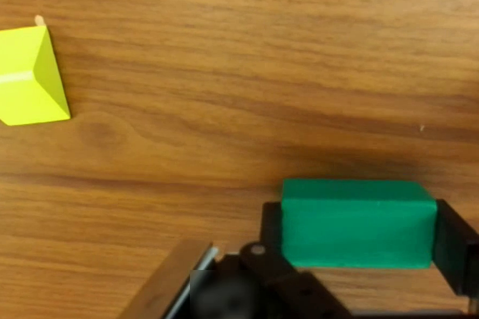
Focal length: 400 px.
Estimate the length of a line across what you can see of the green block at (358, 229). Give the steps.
Actual size ≈ 3.7 cm
Opposite edges: (358, 267), (359, 180)
Apparent size = √((359 − 358)² + (267 − 180)²) = 87 px
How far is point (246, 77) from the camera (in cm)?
17.0
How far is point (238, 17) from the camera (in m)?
0.163
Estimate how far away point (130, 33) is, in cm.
16.6
